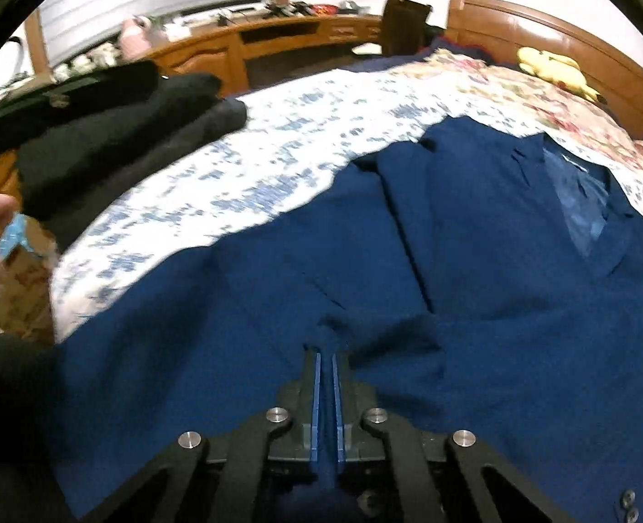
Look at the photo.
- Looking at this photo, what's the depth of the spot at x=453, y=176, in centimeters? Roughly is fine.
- 23 cm
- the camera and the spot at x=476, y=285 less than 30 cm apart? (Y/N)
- Y
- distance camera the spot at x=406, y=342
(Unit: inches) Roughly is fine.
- 5 in
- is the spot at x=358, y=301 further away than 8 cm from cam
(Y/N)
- Y
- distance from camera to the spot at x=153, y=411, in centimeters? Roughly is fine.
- 11 cm
